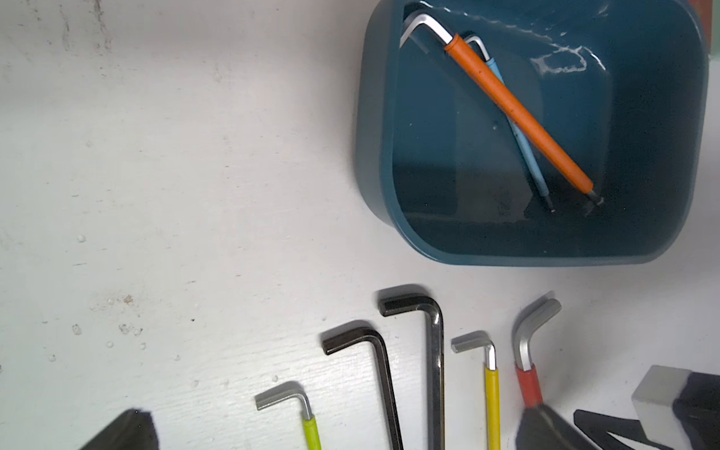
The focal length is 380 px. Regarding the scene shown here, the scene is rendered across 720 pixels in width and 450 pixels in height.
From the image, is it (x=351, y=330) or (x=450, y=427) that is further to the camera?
(x=450, y=427)

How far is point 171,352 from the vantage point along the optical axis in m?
0.218

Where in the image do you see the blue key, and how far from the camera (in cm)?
[526,148], 29.1 cm

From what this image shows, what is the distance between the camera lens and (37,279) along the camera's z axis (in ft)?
0.614

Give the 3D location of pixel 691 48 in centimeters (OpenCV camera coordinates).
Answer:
(22.3, -11.2, 26.7)

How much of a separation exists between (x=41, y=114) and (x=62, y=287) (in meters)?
0.082

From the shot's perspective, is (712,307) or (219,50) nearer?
(219,50)

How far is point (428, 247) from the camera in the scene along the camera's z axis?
20.1 cm

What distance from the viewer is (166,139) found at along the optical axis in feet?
0.663

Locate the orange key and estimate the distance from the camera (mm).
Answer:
(518, 115), 270 mm

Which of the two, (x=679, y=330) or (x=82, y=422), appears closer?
(x=82, y=422)

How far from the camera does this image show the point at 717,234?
1.365ft

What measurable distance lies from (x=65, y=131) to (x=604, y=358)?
1.448 ft

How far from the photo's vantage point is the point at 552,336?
1.112 feet

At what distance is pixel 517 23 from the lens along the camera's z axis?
0.902 ft

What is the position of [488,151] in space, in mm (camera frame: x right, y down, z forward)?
(93, -51, 284)

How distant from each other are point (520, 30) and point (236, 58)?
203 millimetres

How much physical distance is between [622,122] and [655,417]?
0.669 ft

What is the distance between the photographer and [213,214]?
0.712 ft
